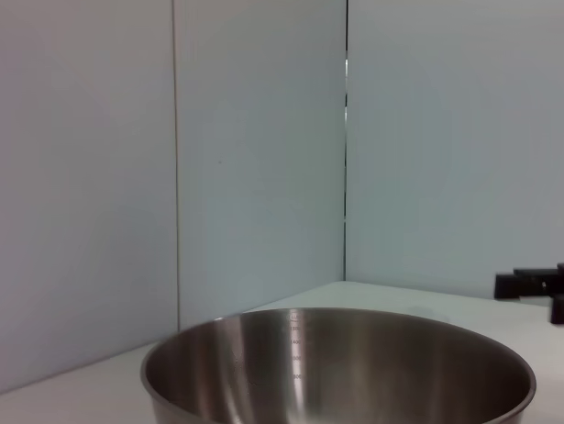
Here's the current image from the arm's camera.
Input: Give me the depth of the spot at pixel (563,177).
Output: Around 78.5cm.
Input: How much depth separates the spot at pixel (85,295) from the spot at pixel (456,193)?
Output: Around 30.7cm.
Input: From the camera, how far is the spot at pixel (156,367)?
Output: Around 32.9cm.
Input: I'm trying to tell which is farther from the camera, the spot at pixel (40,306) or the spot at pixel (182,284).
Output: The spot at pixel (182,284).
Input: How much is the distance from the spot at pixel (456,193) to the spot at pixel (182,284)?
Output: Around 45.3cm.
